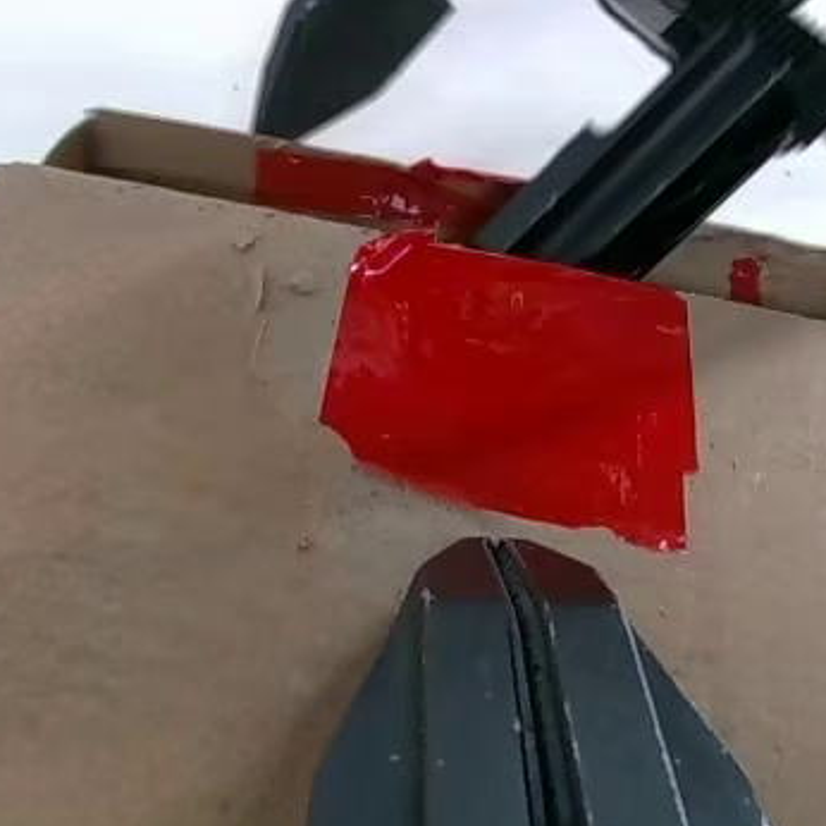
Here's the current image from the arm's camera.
Direction check: does moving the box at (x=27, y=667) to the glossy bright red tape mean going left or right in the image?
right
Is the glossy bright red tape under 0.1 m across? Answer yes or no.
yes
Which vertical direction in the frame gets the box at (x=27, y=667) over to the glossy bright red tape?
up
